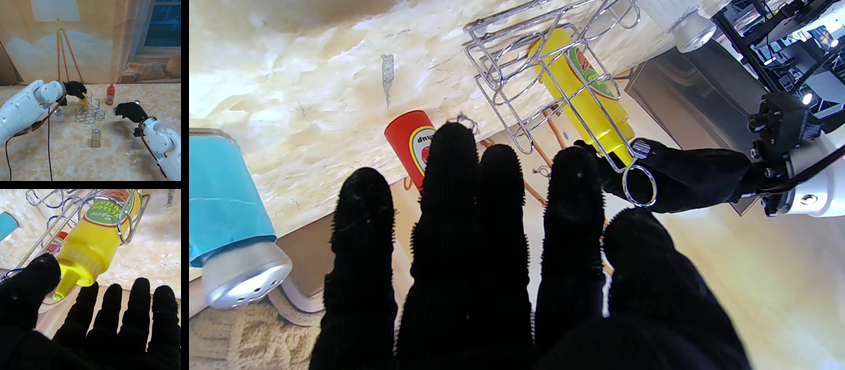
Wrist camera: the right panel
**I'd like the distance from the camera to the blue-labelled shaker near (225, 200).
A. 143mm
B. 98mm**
A

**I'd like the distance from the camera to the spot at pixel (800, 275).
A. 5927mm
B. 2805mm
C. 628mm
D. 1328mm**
C

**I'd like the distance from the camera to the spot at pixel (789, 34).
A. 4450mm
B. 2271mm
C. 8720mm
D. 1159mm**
D

